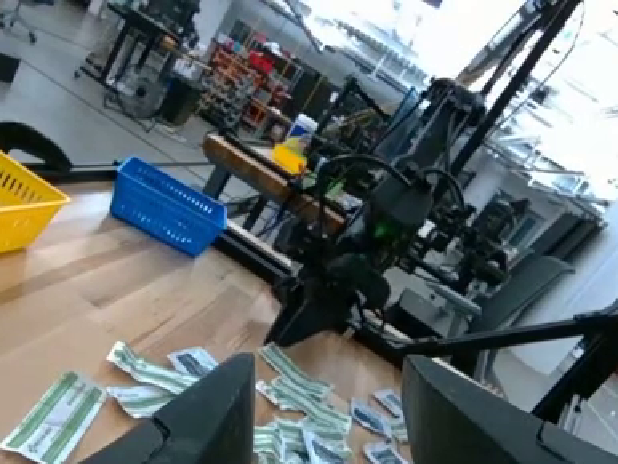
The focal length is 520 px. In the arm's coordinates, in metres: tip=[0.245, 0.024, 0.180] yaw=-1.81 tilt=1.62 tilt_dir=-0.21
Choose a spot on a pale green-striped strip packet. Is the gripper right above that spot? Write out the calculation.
Pale green-striped strip packet: pixel (45, 437)
Where the gripper would land: below the picture
Gap right in the picture ≈ -0.062 m
Gap up in the picture ≈ 0.165 m
Picture right, in the arm's axes = (cos(yaw), sin(yaw)) = (cos(-1.81), sin(-1.81)) = (-0.237, -0.972)
Picture up, in the arm's axes = (-sin(yaw), cos(yaw)) = (0.972, -0.237)
Move = gap right × picture right + gap up × picture up = -0.062 × (-0.237, -0.972) + 0.165 × (0.972, -0.237) = (0.175, 0.021) m
Goal = tip + move = (0.245, 0.024) + (0.175, 0.021) = (0.420, 0.045) m
Length of the move = √(0.175² + 0.021²) = 0.176 m
Lined up (within 0.02 m)? 0.176 ≥ 0.02, so no
